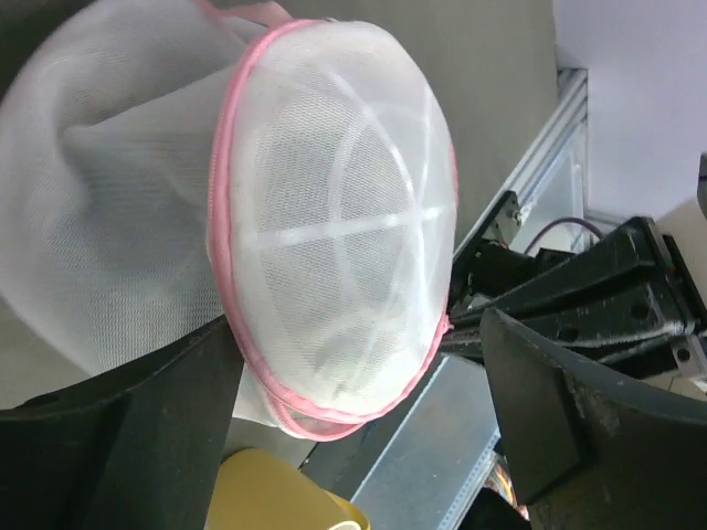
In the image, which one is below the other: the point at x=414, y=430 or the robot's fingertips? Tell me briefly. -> In the image, the point at x=414, y=430 is below the robot's fingertips.
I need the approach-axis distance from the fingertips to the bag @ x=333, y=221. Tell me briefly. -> Roughly 13 mm ahead of the tips.
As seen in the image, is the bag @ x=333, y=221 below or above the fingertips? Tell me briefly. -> The bag @ x=333, y=221 appears above the fingertips in the image.
